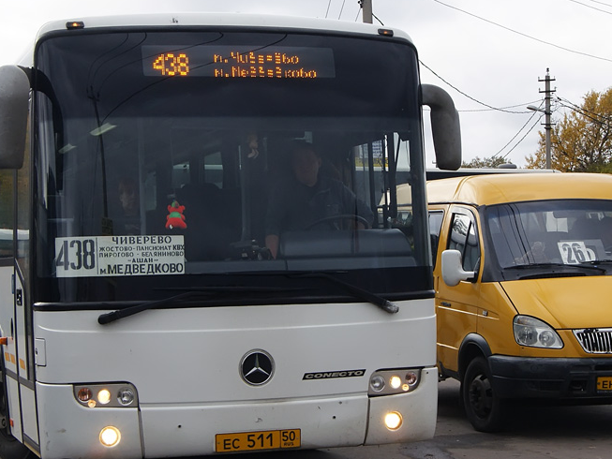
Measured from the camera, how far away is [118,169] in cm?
681

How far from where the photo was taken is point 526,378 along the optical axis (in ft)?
32.0

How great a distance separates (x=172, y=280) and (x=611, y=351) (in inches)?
177

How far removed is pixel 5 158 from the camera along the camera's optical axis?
266 inches

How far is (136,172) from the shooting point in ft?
22.4

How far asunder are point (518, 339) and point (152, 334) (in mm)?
4197

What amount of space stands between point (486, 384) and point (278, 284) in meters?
4.05

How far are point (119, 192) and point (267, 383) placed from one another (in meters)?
1.45

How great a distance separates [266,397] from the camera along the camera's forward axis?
6891 millimetres

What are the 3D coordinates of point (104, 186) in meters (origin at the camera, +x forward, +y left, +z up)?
(6.76, 1.19, 0.25)

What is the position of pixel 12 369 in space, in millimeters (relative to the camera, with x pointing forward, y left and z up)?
(7904, 2024, -967)

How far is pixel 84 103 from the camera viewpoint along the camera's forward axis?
22.6 feet

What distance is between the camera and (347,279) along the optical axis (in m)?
7.04

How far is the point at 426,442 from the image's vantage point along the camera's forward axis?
989 cm

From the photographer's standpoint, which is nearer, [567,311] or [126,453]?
[126,453]

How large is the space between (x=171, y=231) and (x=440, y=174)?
9403mm

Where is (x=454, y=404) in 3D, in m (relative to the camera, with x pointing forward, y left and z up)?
(12.61, -1.63, -1.92)

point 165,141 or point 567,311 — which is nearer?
point 165,141

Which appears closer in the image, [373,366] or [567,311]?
[373,366]

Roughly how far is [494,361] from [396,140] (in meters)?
3.37

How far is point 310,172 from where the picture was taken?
7104 millimetres
